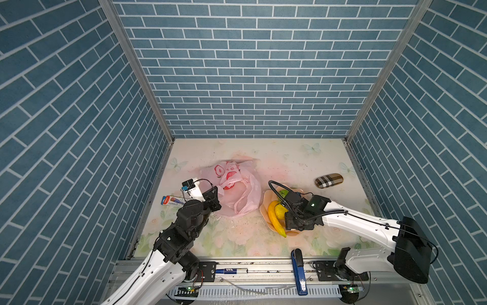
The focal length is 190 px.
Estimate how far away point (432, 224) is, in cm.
69.0
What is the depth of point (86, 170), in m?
0.63
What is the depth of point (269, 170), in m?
1.08
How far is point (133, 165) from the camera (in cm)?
88.5
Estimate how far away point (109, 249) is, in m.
0.73
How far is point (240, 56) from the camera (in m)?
0.87
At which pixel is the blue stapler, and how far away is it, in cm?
(297, 254), 76.4 cm
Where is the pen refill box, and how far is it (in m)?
(165, 199), 0.942 m
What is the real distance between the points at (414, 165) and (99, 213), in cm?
123.8
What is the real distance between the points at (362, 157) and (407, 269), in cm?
81.5
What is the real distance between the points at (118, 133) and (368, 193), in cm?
126.6
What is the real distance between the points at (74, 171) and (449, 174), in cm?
122.4
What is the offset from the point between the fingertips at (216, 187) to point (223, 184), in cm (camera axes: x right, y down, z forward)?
0.7, 0.3, 11.7
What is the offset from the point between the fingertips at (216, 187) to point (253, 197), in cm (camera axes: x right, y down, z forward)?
14.7, 6.0, 10.6
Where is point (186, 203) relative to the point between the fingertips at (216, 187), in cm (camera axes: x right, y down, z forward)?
-5.0, 1.2, -19.7
